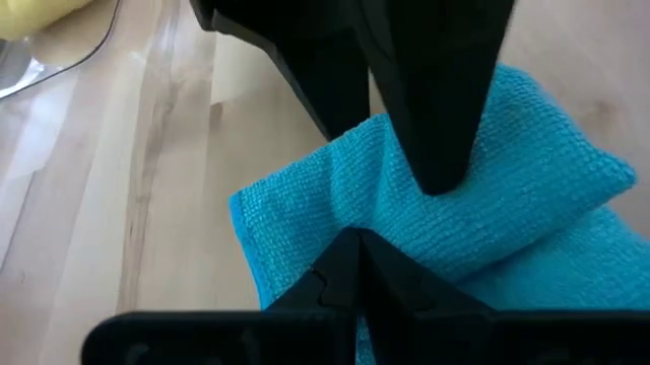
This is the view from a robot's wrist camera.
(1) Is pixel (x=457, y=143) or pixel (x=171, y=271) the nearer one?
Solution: pixel (x=457, y=143)
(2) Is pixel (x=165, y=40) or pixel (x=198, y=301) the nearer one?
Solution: pixel (x=198, y=301)
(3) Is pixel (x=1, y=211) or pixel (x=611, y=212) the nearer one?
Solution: pixel (x=611, y=212)
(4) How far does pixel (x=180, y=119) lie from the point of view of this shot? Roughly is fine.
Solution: around 7 inches
